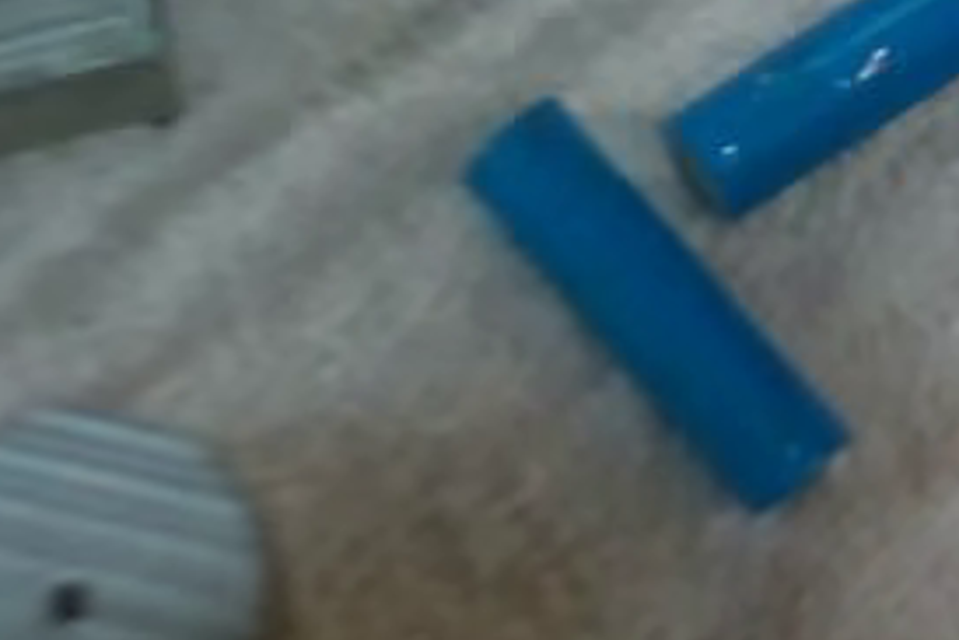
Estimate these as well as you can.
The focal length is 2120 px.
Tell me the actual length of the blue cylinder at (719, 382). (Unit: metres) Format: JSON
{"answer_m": 0.065}

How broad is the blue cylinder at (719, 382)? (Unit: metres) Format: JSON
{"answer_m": 0.018}

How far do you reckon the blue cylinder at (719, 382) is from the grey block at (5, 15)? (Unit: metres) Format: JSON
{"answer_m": 0.110}

